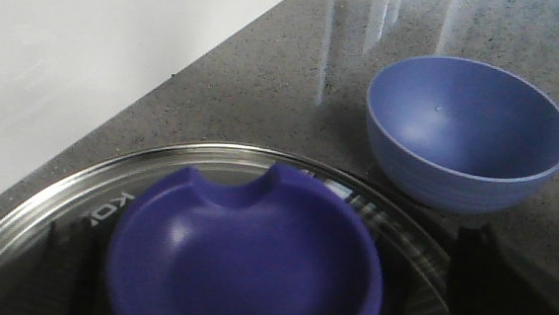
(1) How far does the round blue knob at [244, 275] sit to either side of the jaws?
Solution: Left by 0.8cm
